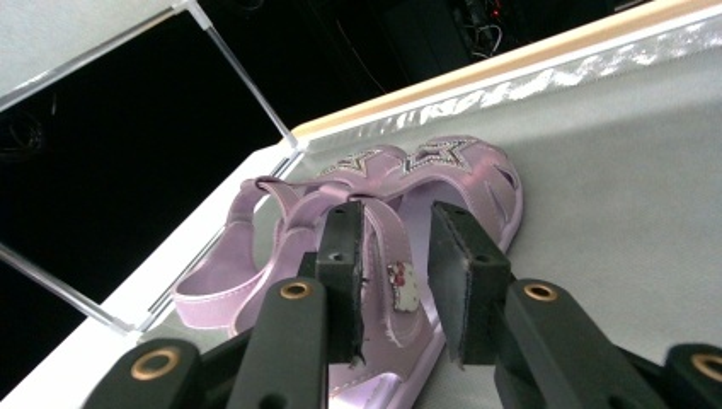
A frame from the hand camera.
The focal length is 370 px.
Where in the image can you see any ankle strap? 385,234
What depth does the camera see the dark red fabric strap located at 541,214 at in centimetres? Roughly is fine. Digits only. Dark red fabric strap not visible.
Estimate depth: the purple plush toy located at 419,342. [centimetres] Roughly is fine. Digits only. No purple plush toy in this image.
